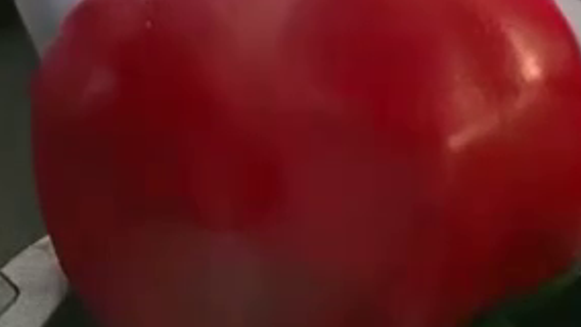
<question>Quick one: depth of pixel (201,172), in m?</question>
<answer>roughly 0.064 m</answer>
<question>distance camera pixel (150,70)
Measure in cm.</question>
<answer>roughly 6.6 cm</answer>
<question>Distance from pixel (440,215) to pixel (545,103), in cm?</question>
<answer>roughly 1.7 cm</answer>
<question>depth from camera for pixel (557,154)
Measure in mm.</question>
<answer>roughly 70 mm</answer>
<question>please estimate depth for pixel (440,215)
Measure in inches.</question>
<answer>roughly 2.6 in</answer>
